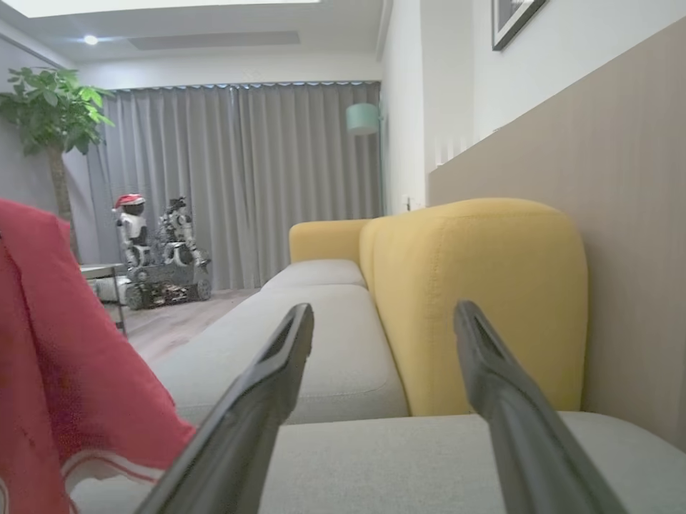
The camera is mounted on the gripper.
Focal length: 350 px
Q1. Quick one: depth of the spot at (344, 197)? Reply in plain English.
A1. The depth of the spot at (344, 197) is 3.82m.

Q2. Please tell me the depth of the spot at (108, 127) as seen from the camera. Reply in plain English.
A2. Relative to the camera, the spot at (108, 127) sits at a depth of 3.82m.

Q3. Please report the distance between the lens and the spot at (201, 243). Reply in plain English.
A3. The camera depth at the spot at (201, 243) is 3.87m.

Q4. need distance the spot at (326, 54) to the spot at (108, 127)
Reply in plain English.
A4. The straight-line distance between the spot at (326, 54) and the spot at (108, 127) is 2.31m.

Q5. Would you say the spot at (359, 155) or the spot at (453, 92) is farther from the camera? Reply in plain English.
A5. Given the spot at (359, 155) and the spot at (453, 92), the farther one from the lens is the spot at (359, 155).

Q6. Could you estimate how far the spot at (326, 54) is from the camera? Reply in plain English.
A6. The distance between the lens and the spot at (326, 54) is 3.69m.

